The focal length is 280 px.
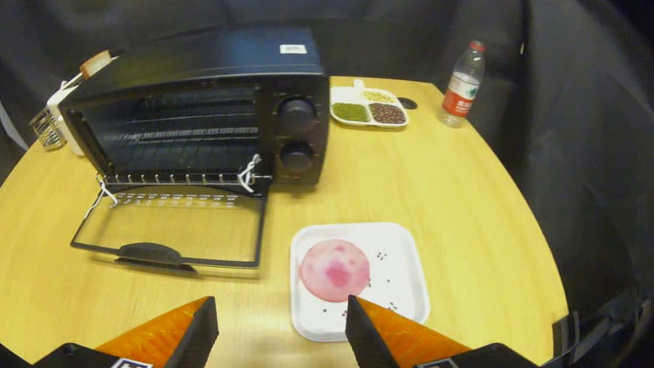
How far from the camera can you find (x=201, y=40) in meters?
0.34

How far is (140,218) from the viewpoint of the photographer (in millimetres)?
329

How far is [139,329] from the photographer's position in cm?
8.3

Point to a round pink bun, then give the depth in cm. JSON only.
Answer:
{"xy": [335, 269], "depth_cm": 30.2}

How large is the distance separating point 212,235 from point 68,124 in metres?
0.26

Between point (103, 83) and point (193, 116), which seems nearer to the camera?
point (103, 83)

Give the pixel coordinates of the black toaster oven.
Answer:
[212, 108]

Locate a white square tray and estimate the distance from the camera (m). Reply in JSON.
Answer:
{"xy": [394, 297], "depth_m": 0.283}

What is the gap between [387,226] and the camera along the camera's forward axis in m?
0.34

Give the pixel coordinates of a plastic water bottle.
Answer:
[463,85]

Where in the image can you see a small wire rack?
(49, 127)

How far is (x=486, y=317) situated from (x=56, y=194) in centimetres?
72.4

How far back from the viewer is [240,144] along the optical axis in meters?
0.39

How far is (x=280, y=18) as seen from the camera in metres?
0.57

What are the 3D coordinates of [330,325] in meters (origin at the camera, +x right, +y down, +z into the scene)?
(0.009, 0.169, 0.254)

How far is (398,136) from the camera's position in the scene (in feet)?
1.65

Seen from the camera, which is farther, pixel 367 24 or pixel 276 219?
pixel 367 24

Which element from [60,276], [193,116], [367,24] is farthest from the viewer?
[367,24]

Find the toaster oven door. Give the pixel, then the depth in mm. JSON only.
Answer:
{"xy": [170, 230], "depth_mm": 323}

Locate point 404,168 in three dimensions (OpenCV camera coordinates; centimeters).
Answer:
(12.6, -2.9, 43.8)

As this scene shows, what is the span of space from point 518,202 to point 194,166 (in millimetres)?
532

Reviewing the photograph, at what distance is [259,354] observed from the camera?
0.728ft

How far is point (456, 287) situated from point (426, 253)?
0.07 metres
